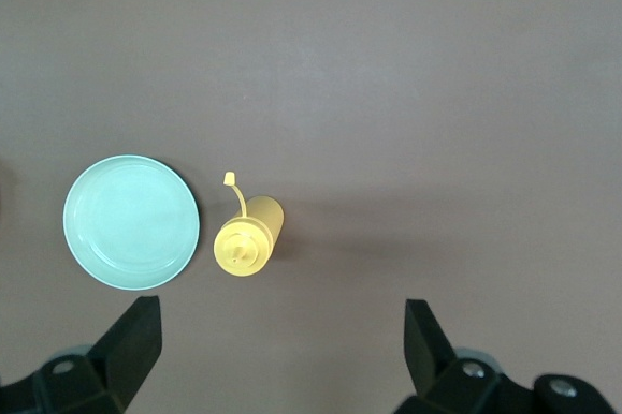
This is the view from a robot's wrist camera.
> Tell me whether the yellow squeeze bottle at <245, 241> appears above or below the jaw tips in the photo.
above
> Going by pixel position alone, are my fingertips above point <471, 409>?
yes
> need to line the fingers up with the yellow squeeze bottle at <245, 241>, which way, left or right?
left
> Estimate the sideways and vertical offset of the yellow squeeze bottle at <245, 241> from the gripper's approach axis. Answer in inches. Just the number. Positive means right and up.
(-2.4, -2.4)
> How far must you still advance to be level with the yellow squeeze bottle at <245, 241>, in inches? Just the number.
10.8
